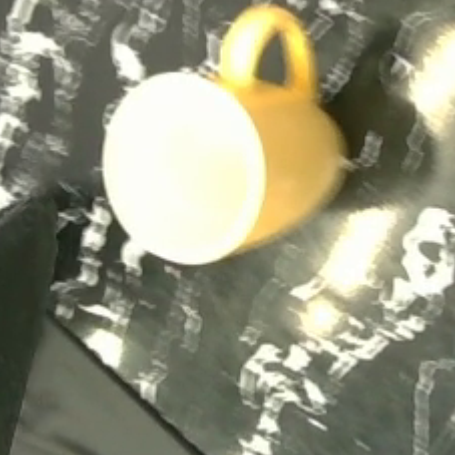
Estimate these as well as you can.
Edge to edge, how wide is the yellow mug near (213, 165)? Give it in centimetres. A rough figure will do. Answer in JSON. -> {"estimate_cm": 12}
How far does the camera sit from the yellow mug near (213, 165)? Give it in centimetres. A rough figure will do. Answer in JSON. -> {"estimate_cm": 33}
